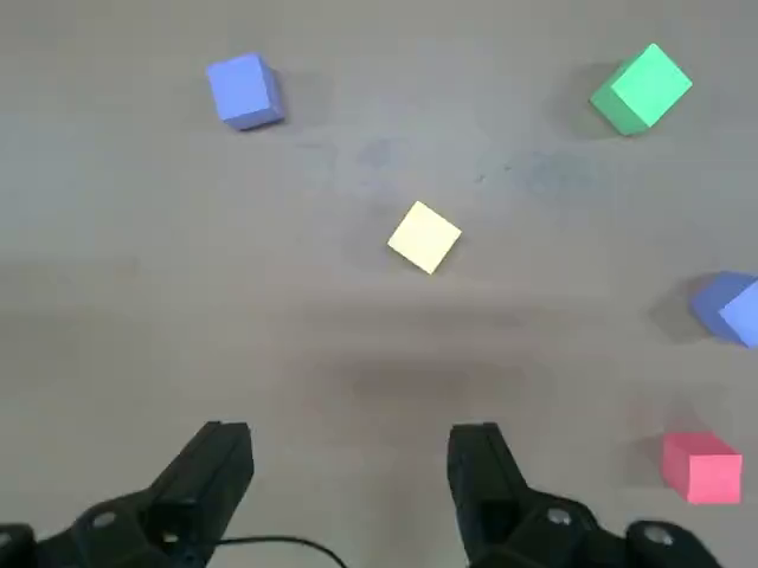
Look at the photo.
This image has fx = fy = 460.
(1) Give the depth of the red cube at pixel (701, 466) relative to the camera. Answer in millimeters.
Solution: around 537 millimeters
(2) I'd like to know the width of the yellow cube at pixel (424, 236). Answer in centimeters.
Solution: around 6.0 centimeters
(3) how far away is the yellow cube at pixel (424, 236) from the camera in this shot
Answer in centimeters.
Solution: around 51.8 centimeters
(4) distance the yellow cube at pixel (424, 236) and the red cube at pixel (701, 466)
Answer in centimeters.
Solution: around 42.8 centimeters
